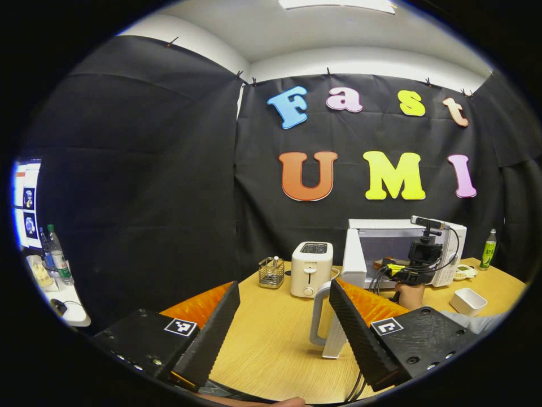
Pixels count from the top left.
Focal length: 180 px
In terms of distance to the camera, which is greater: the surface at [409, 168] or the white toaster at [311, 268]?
the surface at [409, 168]
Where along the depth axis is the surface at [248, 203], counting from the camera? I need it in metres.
0.992 metres
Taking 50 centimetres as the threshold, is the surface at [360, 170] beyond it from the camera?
yes
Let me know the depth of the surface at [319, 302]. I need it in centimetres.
20.2 centimetres
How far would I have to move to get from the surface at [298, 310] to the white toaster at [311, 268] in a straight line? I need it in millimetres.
142 millimetres
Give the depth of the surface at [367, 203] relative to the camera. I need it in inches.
31.8 inches
